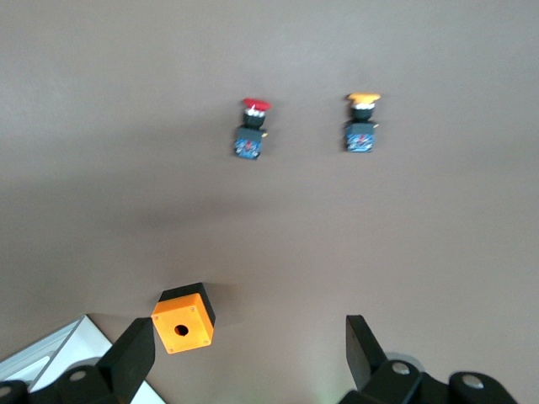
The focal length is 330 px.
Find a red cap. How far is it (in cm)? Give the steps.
Pixel: (261, 105)
Edges: (243, 102), (270, 107)
Span in the image = sqrt((270 - 243)**2 + (107 - 102)**2) = 27 px
Real span ~ 3.7 cm
Depth = focal length * real span / span in the image = 330 * 3.7 / 27 = 45.2 cm
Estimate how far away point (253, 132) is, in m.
0.440
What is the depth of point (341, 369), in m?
0.614
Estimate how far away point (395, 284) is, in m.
0.554
